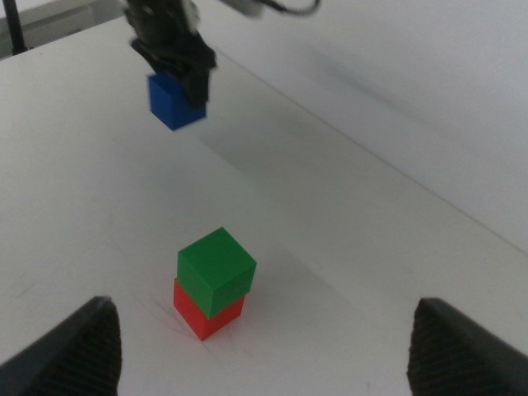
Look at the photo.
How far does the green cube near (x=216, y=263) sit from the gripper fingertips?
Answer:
Approx. 30.8 cm.
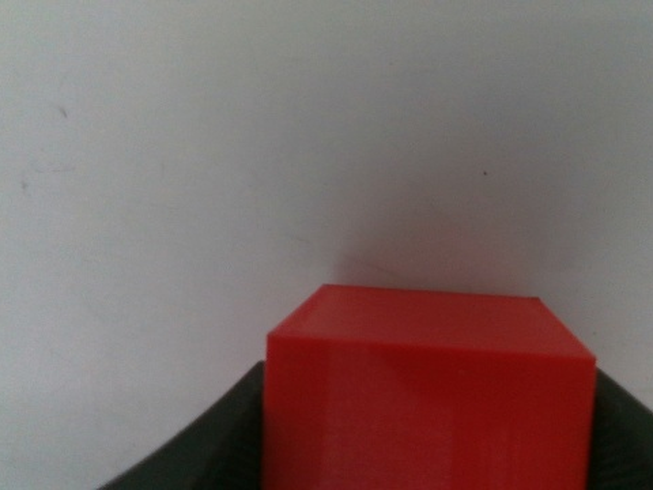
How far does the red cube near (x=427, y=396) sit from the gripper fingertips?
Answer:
Approx. 2.8 cm.
